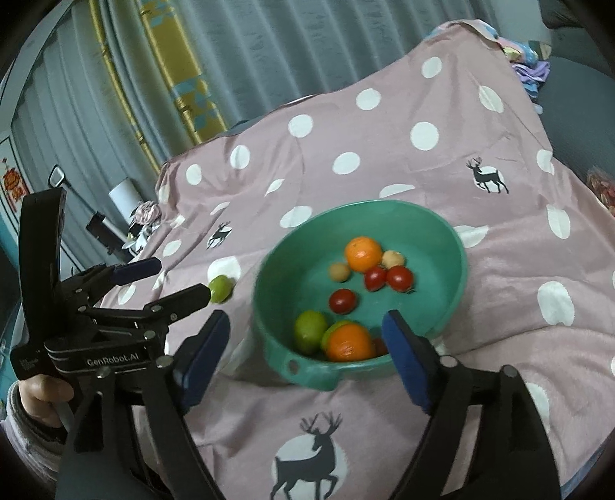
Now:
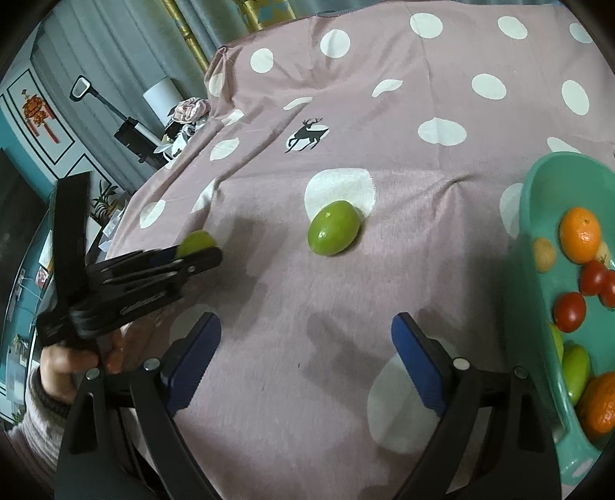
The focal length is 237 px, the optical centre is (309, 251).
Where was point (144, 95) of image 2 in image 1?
[110, 193]
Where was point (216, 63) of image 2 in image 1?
[162, 176]
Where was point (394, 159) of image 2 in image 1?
[259, 244]
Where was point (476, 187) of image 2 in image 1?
hidden
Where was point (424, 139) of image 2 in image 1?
[282, 225]
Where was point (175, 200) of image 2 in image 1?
[141, 286]
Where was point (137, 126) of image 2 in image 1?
[105, 220]
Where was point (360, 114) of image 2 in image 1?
[252, 214]
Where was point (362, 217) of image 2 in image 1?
[234, 282]
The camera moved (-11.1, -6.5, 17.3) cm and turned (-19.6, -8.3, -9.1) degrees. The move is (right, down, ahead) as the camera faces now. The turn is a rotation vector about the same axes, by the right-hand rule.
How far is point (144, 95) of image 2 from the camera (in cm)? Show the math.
Same point in image 1: (110, 193)
Lens distortion: too large to triangulate
Depth: about 75.3 cm
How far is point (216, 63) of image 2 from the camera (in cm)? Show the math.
Same point in image 1: (162, 176)
Lens distortion: too large to triangulate
Depth: about 44.8 cm
